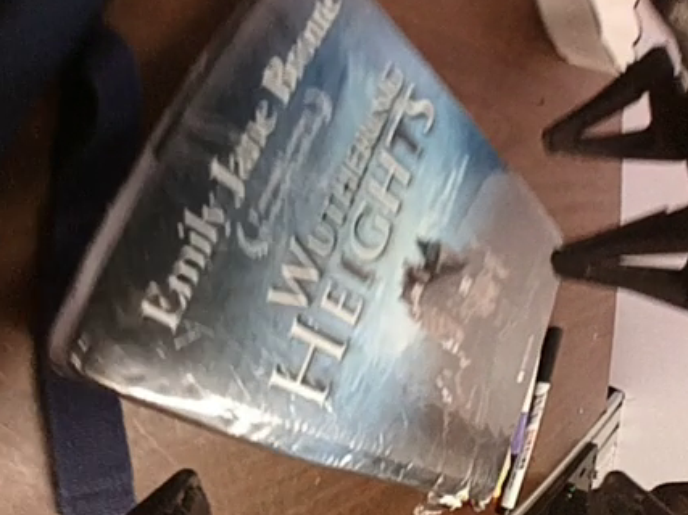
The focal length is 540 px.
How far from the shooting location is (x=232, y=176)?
0.145 meters

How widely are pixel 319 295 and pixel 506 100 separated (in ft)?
0.638

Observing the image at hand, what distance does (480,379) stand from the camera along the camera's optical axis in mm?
231

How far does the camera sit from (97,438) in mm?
143

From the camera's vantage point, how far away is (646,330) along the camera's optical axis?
541mm

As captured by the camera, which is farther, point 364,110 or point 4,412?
point 364,110

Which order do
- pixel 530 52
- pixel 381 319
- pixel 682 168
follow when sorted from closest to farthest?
pixel 381 319 → pixel 530 52 → pixel 682 168

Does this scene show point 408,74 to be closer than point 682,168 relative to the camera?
Yes

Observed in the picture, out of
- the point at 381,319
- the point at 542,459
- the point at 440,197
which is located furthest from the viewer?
the point at 542,459

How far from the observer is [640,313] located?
0.544m

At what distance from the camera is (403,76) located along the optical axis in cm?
19.1

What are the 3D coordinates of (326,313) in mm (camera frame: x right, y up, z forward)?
(-6, -17, 169)

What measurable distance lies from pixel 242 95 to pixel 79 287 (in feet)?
0.223

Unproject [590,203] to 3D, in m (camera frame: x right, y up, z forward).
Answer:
(0.205, 0.044, 0.418)

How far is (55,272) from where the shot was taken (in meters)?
0.130

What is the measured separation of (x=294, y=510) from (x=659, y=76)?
250 mm

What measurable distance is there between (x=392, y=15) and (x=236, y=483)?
199mm

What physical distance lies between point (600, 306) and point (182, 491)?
0.454 meters

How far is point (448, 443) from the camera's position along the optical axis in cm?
21.7

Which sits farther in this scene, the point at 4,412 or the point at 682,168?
the point at 682,168

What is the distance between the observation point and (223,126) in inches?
5.61

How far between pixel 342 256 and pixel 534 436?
25.2 centimetres

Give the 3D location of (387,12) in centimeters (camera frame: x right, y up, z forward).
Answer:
(1.7, 10.5, 21.6)
